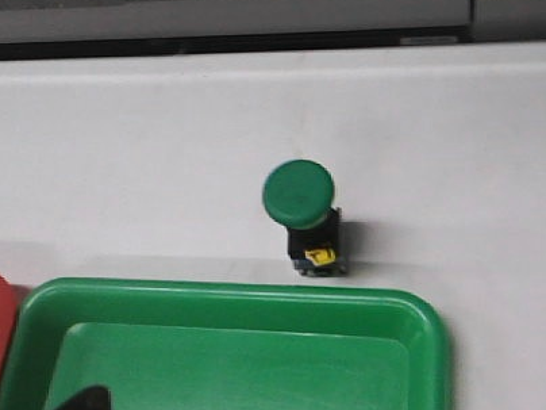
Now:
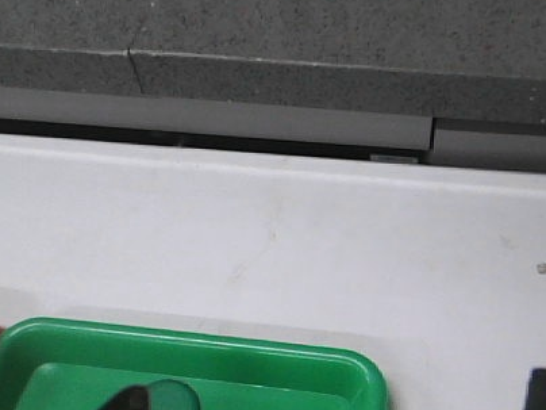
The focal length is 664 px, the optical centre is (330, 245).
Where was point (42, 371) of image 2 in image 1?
[74, 332]
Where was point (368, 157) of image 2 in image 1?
[398, 42]
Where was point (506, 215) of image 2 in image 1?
out of view
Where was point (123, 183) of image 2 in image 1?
[126, 107]
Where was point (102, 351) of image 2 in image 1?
[130, 310]
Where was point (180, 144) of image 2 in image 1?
[182, 51]
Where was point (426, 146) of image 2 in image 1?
[466, 21]
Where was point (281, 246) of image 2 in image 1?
hidden
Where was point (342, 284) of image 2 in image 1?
[383, 205]
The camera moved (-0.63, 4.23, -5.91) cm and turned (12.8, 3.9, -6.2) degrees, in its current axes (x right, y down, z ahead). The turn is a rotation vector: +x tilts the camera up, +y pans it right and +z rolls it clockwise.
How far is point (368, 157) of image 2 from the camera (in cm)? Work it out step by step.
Same point in image 1: (398, 42)
Lens distortion: small
Corrected for the turn = (398, 42) rotated by (-12.8, -3.9, 6.2) degrees = (363, 202)
Parallax in y = 202 - 157 = 45 px
Pixels from centre = 202 - 245 = -43 px
Depth = (focal length * move down - pixels from centre * move ahead) / parallax = (664 * 4.23 - (-43) * (-5.91)) / 45 = (2808.72 - 254.13) / 45 = 2554.59 / 45 = 56.8 cm
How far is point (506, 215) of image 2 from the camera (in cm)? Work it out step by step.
Same point in image 1: out of view, so can't triangulate
Estimated depth ~ 51.0 cm
